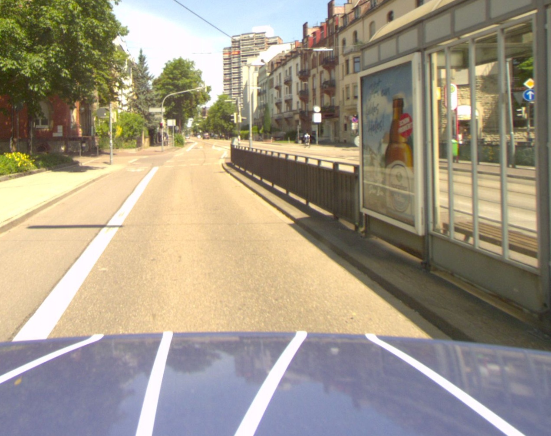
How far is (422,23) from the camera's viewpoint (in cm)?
443

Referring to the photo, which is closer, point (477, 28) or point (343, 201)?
point (477, 28)

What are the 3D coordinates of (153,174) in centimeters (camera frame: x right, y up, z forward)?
(-524, 175, 1645)

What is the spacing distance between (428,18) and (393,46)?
1.39ft

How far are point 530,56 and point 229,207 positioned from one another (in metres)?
6.71

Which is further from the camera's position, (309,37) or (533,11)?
(309,37)

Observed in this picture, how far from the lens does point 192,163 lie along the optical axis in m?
21.8

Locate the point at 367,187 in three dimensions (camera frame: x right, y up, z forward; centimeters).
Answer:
(110, 43, 563)

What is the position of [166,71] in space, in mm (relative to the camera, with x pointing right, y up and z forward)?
(-15154, 20243, 51761)

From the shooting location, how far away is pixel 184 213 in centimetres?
842

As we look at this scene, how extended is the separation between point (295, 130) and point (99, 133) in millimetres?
43357

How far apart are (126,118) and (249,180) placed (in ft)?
98.2

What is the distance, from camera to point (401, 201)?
489 centimetres

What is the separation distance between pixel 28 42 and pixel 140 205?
42.4 feet

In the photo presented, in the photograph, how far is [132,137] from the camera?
37.9 meters

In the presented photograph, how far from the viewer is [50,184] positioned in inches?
463

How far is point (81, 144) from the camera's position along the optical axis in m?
30.6

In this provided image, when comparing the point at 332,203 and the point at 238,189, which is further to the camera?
the point at 238,189

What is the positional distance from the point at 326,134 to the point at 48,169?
51.7 meters

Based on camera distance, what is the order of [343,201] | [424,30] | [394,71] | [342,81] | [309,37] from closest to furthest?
[424,30] < [394,71] < [343,201] < [342,81] < [309,37]

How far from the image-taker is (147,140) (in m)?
43.7

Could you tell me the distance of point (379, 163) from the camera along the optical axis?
16.9 ft

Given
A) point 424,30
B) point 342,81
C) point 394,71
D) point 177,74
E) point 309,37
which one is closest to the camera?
point 424,30
